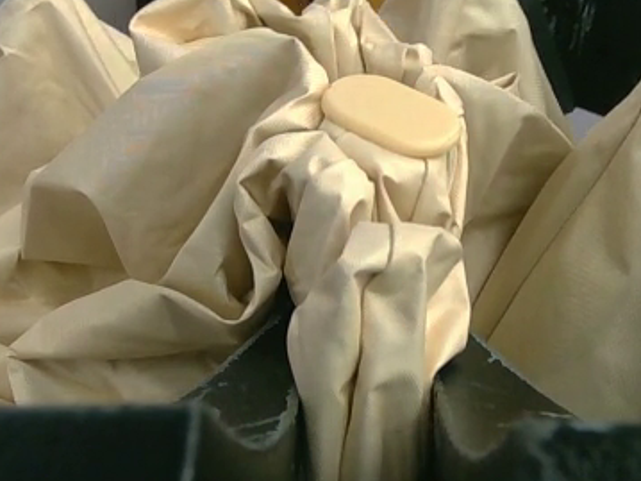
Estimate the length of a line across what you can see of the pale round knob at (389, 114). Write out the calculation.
True span ≈ 2.0 cm
Edge pixels: (331, 87), (454, 144)
Span in the image = sqrt((454 - 331)^2 + (144 - 87)^2) = 136 px
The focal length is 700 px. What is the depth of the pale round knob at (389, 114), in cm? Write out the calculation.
Distance from the camera = focal length * true span / span in the image = 700 * 2.0 / 136 = 10.3 cm
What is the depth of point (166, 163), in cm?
11.5
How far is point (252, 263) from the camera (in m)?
0.100
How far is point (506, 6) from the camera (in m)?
0.173
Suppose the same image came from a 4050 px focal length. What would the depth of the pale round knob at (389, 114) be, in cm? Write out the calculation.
Distance from the camera = focal length * true span / span in the image = 4050 * 2.0 / 136 = 59.6 cm
